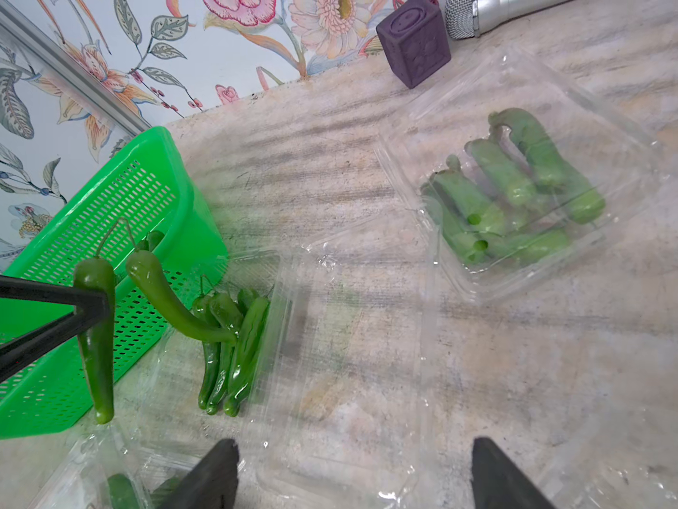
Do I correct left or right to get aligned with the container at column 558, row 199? right
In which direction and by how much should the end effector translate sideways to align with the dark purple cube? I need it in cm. 5.8 centimeters to the right
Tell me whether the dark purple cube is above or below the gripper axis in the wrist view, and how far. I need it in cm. 15.3 centimeters up
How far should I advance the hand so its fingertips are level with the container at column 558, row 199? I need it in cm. 15.7 centimeters
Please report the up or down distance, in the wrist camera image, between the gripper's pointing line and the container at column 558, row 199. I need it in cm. 3.4 centimeters up
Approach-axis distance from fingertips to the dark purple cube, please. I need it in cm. 35.5 centimeters
